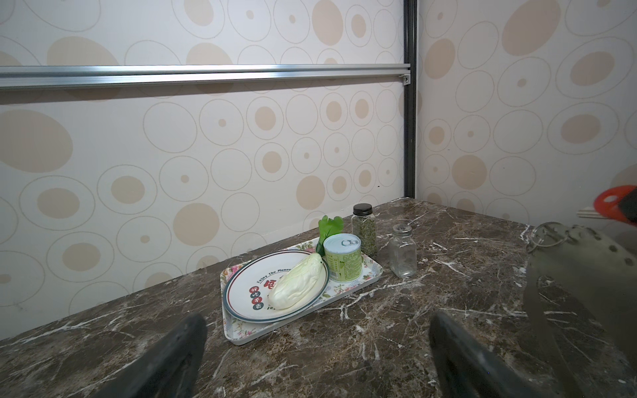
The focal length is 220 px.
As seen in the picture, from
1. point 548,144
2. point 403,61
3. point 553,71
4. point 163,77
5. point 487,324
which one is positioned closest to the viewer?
point 487,324

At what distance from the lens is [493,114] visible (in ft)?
2.04

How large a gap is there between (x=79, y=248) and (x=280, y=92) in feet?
1.87

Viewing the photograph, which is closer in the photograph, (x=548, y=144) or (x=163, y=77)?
(x=163, y=77)

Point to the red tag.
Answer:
(615,201)

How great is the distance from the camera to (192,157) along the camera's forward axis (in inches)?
21.37

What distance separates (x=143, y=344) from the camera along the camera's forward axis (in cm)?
35.8

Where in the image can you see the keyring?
[549, 235]

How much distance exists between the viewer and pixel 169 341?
76 mm

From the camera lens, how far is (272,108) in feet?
2.01

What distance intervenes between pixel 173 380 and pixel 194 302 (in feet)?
1.40

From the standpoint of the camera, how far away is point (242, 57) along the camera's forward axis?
0.55 m

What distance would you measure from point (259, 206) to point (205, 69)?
0.34m

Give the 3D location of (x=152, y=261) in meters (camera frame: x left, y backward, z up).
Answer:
(0.393, -0.537, -0.141)

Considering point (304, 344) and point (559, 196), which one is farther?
point (559, 196)

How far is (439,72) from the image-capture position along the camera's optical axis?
0.73m

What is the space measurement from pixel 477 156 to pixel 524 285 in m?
0.43

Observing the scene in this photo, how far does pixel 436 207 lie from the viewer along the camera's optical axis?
0.72 m

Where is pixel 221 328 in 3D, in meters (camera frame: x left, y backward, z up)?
(0.156, -0.368, -0.200)
